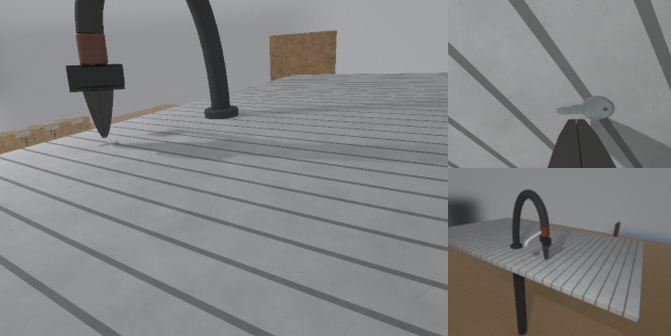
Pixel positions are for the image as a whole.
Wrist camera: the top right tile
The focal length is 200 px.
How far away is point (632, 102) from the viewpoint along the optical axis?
5.57 inches

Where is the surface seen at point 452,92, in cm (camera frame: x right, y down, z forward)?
(-7.7, 0.6, 14.4)

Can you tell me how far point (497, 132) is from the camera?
0.17 metres

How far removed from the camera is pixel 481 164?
20.3 cm

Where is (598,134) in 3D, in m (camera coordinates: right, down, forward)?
(0.032, 0.041, 0.165)

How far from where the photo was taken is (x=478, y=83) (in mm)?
138

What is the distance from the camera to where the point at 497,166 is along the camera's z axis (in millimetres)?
204

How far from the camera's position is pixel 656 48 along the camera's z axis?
11.5cm

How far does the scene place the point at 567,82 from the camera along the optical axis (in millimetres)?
133

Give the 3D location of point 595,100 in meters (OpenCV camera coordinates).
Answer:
(0.024, 0.011, 0.138)

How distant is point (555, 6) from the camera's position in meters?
0.10

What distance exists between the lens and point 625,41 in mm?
113

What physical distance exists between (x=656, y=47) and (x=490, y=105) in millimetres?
119
